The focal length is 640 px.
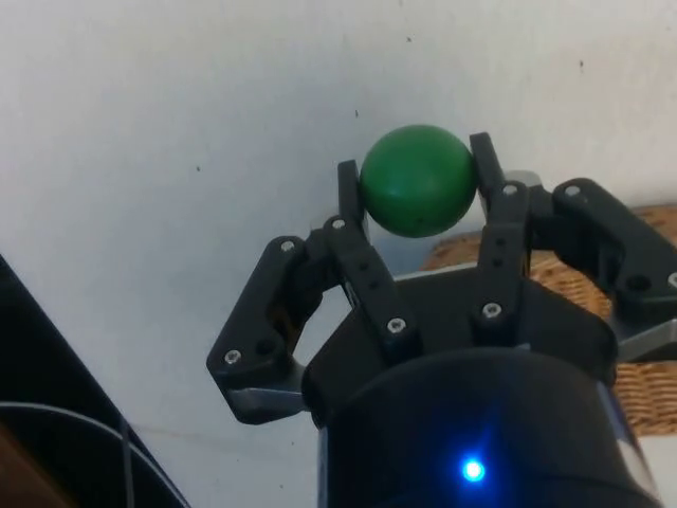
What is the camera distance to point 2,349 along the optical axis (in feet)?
2.042

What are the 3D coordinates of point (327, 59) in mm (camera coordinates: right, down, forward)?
(-7, -115, 361)

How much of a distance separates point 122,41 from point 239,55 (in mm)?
67

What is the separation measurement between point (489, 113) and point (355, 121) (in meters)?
0.078

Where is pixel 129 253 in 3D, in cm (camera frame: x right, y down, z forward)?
(-15.8, -0.9, 48.3)

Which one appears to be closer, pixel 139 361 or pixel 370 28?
pixel 370 28

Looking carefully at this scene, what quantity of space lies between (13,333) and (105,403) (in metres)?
0.126

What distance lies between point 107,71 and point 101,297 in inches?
8.05

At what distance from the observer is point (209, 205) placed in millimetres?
443

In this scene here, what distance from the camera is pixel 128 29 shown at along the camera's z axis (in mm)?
363

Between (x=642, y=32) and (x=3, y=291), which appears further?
(x=3, y=291)

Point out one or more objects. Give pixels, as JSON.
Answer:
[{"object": "ball", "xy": [418, 182]}, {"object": "basket", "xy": [571, 283]}]

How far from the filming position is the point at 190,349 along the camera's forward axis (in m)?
0.553

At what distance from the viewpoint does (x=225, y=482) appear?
2.302 ft

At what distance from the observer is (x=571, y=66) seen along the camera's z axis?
34.9 cm

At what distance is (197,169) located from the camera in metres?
0.424

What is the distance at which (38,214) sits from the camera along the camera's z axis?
1.532ft

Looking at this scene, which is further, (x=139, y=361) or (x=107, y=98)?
(x=139, y=361)
